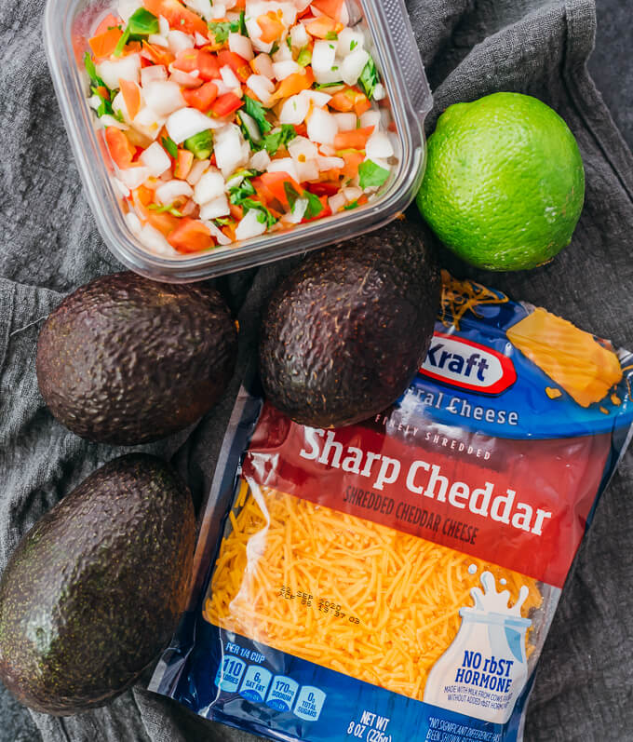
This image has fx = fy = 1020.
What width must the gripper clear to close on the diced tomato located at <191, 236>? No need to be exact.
12 millimeters
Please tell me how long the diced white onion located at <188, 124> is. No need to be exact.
18 millimeters
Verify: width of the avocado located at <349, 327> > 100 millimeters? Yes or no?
no
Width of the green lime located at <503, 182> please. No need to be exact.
62 millimeters
